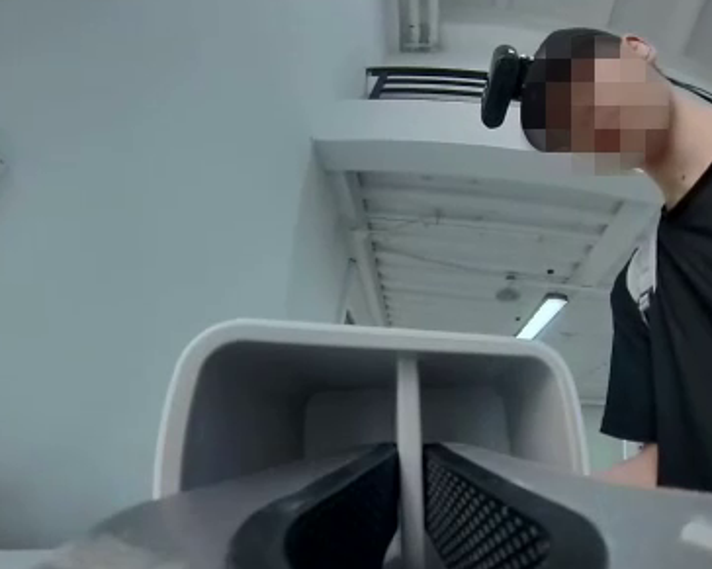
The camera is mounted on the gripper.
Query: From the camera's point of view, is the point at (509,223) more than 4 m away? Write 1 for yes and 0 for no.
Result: 0
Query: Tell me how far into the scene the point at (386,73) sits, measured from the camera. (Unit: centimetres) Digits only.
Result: 211
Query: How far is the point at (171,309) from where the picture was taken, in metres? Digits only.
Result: 0.76
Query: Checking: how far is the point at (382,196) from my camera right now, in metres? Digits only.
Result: 2.04
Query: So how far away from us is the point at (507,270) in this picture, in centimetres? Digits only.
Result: 233
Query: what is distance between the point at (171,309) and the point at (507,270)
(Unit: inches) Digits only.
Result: 94
